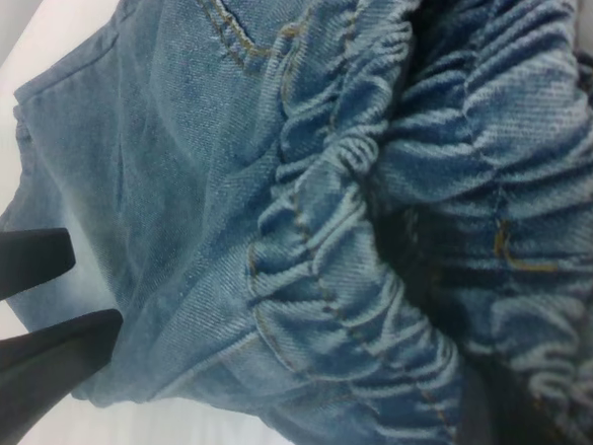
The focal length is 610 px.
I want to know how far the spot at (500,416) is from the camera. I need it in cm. Approximately 9.9 centimetres.
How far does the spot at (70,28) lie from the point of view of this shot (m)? Its depth is about 0.483 metres.
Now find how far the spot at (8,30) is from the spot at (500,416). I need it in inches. Close to 26.6 inches.
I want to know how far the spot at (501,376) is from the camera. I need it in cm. Roughly 11.3 centimetres.
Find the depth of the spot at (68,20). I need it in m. Approximately 0.485 metres.
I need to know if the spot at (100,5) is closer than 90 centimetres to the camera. Yes.
